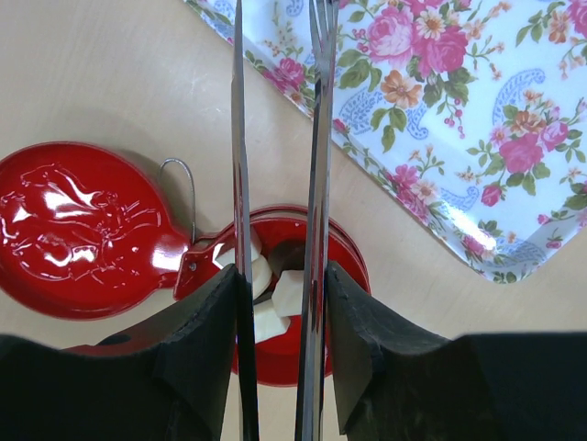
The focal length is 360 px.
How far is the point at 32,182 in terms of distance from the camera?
216 mm

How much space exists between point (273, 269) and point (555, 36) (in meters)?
0.216

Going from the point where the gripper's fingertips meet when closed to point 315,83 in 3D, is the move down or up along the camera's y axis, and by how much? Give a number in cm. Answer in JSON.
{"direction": "up", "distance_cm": 9.0}

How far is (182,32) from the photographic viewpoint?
22.5cm

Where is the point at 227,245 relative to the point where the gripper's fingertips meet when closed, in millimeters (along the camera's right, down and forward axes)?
(-37, -6, 73)

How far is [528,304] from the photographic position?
0.795 ft

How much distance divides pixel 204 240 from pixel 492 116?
0.643ft

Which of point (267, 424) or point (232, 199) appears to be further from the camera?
point (267, 424)

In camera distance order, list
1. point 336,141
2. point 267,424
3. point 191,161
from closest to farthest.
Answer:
point 336,141
point 191,161
point 267,424

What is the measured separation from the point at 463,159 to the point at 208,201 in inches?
6.58

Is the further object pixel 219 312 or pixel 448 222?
pixel 448 222

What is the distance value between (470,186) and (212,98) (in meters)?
0.174

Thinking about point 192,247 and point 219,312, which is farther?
point 192,247

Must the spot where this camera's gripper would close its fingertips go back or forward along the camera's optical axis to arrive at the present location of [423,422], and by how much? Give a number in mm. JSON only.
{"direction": "back", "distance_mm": 106}

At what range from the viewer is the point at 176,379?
0.066m

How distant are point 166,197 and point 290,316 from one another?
11.6 cm

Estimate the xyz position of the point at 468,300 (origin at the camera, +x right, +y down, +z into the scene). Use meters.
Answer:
(0.118, 0.053, 0.245)

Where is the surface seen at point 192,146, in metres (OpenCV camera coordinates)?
(-0.068, -0.051, 0.238)

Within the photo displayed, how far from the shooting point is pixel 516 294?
242mm

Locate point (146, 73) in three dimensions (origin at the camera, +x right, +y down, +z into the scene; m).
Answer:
(-0.096, -0.096, 0.231)

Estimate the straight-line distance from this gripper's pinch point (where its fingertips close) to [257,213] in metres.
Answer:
0.094

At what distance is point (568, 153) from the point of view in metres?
0.221

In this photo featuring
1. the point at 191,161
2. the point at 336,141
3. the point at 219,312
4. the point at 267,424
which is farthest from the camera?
the point at 267,424

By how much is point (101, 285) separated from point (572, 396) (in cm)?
25.7

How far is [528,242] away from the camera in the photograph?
231 mm

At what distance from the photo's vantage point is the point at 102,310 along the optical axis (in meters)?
0.237

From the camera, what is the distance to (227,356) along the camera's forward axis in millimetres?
112
